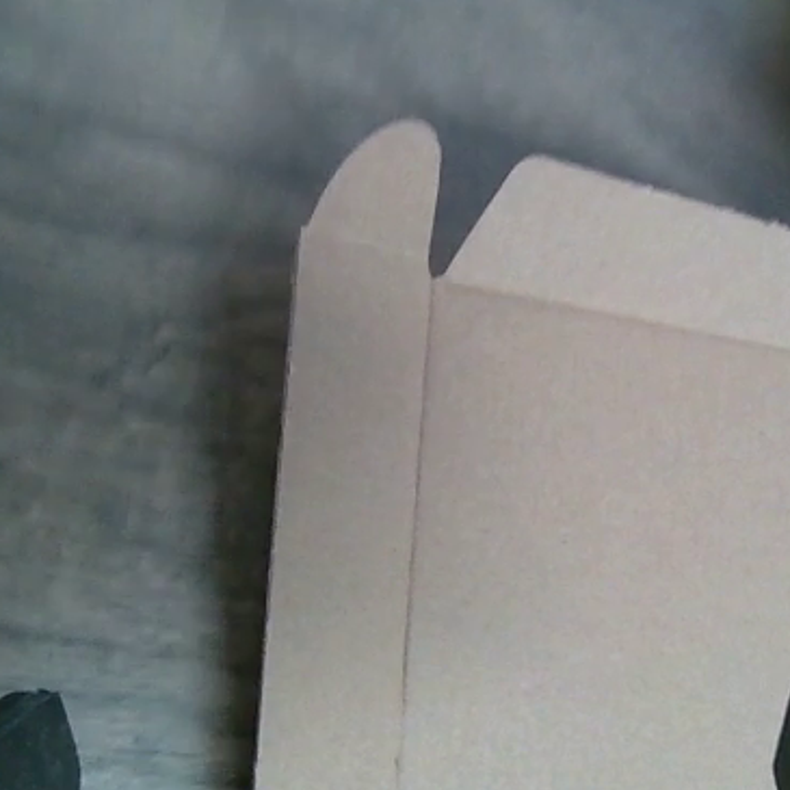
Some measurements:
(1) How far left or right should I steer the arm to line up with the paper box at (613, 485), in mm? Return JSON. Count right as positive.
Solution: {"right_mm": 44}
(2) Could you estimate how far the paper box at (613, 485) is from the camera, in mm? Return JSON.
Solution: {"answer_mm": 200}
